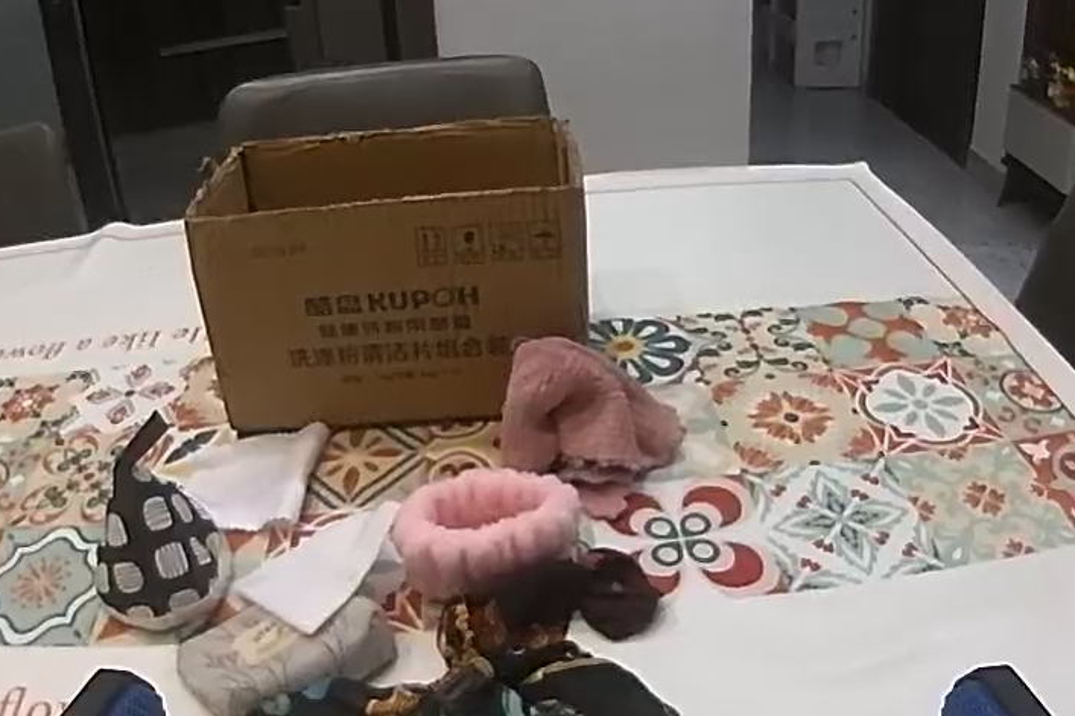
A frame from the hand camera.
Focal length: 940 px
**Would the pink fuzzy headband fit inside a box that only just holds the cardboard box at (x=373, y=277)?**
yes

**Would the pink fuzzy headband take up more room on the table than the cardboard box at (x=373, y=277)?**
no

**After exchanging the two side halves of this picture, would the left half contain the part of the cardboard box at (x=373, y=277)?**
no

